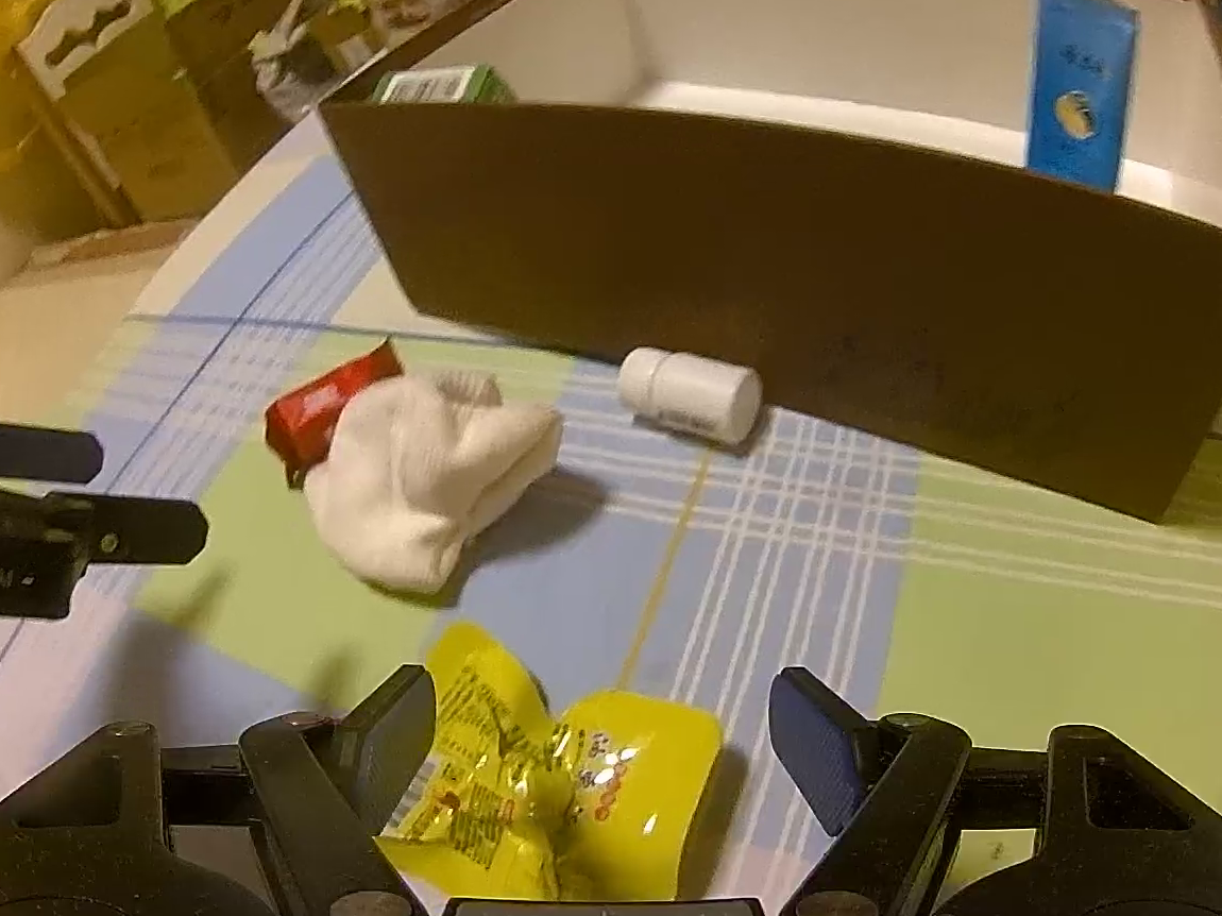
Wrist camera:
Q1. To push the small white bottle at (684, 392) away from the barcode at (424, 85), should I put my hand on the right or left side of the small white bottle at (684, 392), as seen from the camera?
A1. left

Q2. Measuring x from the photo's centre, increasing to the left, is the blue tube at (1085, 37)'s horizontal error positive or negative?
A2. negative

Q3. Assuming x increases rightward, does the barcode at (424, 85) have a smaller x-coordinate than the image's centre pixel?
A3. yes

Q4. After the wrist spins the camera half a turn around its viewing axis, where would the blue tube at (1085, 37) be relative to the small white bottle at (684, 392): right or left?
A4. left

